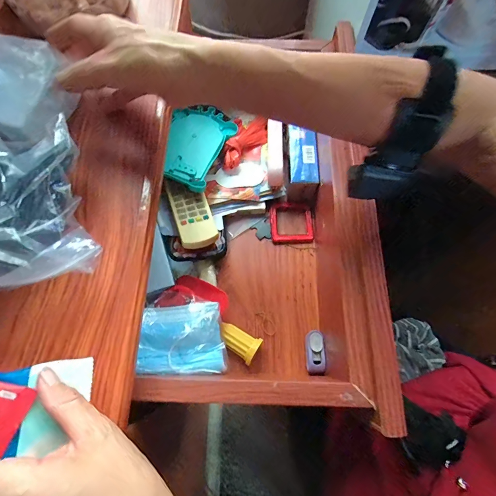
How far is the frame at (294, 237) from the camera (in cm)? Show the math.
Endpoints: (269, 222), (313, 222)
Actual size ≈ 6.5 cm
Apparent size = 313 - 269 = 44 px
Focal length ≈ 290 px
Depth = focal length · actual size / apparent size = 290 · 6.5 / 44 = 42.8 cm
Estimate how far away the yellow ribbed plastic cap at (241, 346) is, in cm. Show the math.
Endpoints: (220, 325), (261, 345)
Actual size ≈ 5.8 cm
Apparent size = √((261 - 220)² + (345 - 325)²) = 46 px
Depth = focal length · actual size / apparent size = 290 · 5.8 / 46 = 36.6 cm
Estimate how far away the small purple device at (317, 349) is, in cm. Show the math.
Endpoints: (314, 330), (317, 375)
Actual size ≈ 5.7 cm
Apparent size = √((317 - 314)² + (375 - 330)²) = 45 px
Depth = focal length · actual size / apparent size = 290 · 5.7 / 45 = 36.7 cm
